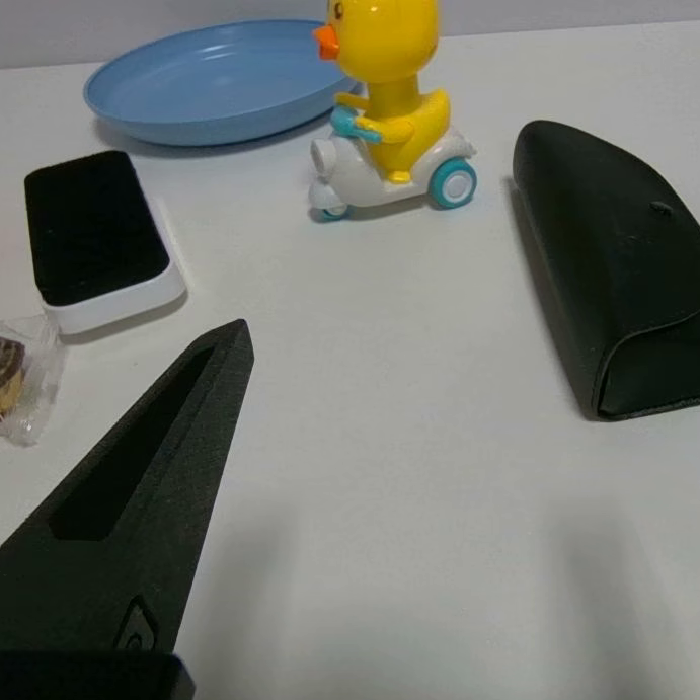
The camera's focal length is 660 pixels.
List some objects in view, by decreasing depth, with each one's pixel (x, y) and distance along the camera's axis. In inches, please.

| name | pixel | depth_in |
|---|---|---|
| blue plate | [242, 81] | 19.6 |
| yellow duck scooter toy | [393, 142] | 12.6 |

